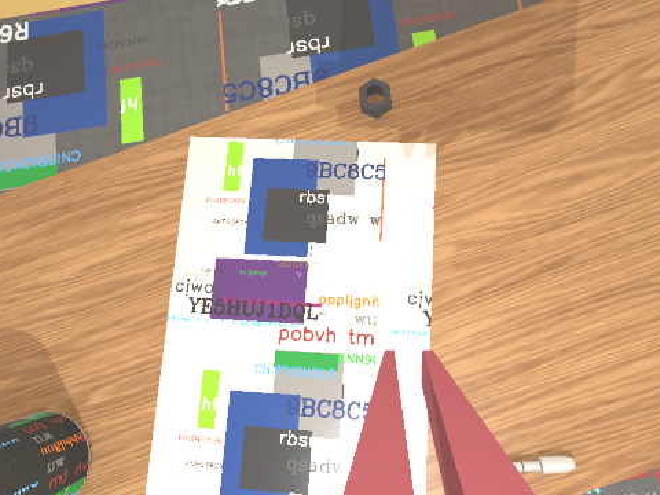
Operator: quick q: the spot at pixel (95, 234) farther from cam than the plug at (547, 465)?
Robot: yes
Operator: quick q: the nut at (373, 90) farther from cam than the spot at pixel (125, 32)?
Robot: no
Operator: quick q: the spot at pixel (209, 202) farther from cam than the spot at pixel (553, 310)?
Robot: yes
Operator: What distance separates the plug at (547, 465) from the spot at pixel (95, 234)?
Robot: approximately 15.5 inches
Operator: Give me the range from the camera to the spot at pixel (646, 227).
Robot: approximately 10.8 inches
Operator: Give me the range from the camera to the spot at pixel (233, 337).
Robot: approximately 12.4 inches
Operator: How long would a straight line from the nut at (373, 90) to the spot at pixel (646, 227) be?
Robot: approximately 9.5 inches
